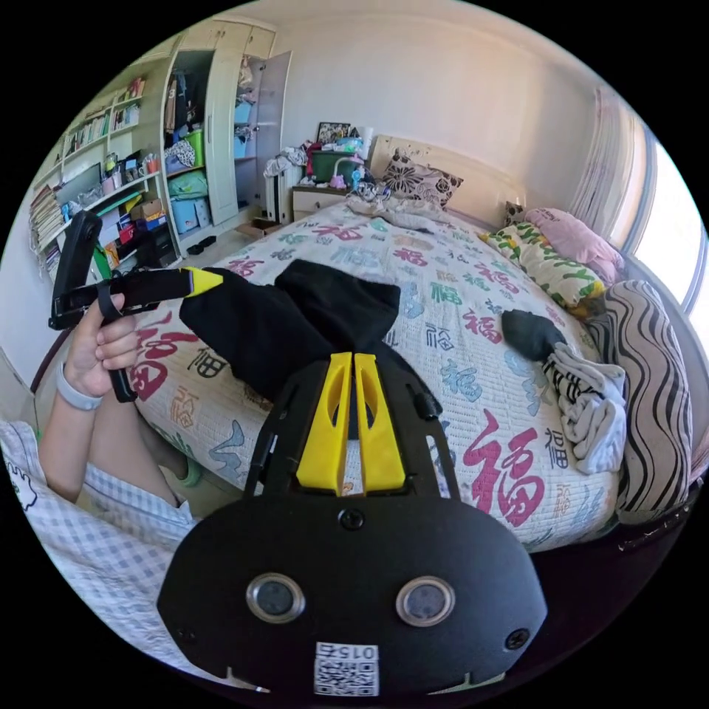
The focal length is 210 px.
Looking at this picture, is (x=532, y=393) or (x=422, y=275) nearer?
(x=532, y=393)

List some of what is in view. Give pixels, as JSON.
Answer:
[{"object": "black t-shirt", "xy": [295, 325]}, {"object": "striped white garment", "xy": [587, 399]}, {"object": "striped cushion", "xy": [657, 369]}]

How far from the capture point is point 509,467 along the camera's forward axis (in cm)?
28.0

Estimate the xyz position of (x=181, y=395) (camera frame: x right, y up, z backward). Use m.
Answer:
(-0.313, -0.064, -0.290)

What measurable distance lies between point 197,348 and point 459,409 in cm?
52.5

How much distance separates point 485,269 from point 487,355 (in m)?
0.615

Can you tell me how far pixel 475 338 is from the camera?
1.543 ft

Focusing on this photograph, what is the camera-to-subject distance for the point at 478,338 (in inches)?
18.55

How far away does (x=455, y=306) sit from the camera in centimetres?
54.4

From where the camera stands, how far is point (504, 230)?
3.904 feet

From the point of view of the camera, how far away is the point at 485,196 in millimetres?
1421

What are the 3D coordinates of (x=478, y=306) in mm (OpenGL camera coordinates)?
(378, 166, -569)

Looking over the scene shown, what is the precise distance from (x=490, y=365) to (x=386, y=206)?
54.53 inches

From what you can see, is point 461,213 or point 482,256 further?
point 461,213

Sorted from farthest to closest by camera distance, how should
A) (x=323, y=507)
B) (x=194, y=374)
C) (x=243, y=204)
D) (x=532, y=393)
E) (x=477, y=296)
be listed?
(x=243, y=204) > (x=477, y=296) > (x=532, y=393) > (x=194, y=374) > (x=323, y=507)

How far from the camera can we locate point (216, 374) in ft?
1.060

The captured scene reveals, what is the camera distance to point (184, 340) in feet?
1.161

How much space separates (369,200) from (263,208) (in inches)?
67.38
